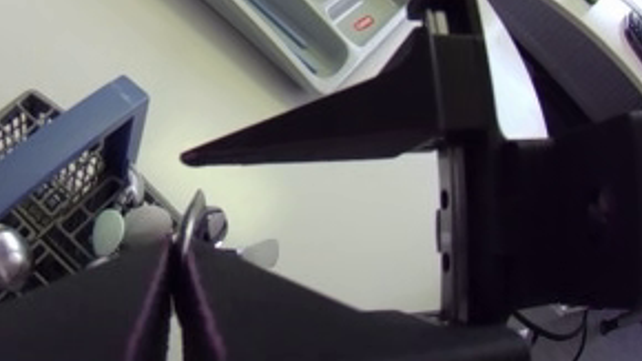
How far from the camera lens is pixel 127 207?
0.801 feet

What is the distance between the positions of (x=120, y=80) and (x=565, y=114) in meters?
2.479

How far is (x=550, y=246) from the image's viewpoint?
133 mm

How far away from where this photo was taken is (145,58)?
45.2cm

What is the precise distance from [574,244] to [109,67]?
421mm

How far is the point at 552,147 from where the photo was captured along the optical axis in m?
0.136

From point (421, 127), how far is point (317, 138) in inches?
1.19

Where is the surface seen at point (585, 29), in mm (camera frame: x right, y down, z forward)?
(681, -333, 1088)

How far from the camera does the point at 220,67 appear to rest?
489 mm

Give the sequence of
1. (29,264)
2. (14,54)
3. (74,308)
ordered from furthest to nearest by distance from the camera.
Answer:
(14,54) → (29,264) → (74,308)

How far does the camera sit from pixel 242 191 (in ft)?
1.452

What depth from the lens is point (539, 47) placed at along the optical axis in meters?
2.228

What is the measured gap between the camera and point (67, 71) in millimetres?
406

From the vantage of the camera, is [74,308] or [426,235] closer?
[74,308]

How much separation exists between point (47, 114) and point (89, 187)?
54 millimetres

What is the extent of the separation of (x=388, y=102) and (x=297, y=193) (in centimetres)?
33.2

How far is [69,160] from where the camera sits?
169 mm

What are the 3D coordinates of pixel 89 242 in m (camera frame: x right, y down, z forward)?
(-0.119, 0.035, 0.241)

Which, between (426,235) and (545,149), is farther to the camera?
(426,235)

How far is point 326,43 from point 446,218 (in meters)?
0.420

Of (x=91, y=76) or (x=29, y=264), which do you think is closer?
(x=29, y=264)

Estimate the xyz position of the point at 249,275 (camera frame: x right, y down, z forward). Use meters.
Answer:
(-0.011, 0.016, 0.080)

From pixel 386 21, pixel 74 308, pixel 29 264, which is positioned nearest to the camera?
pixel 74 308
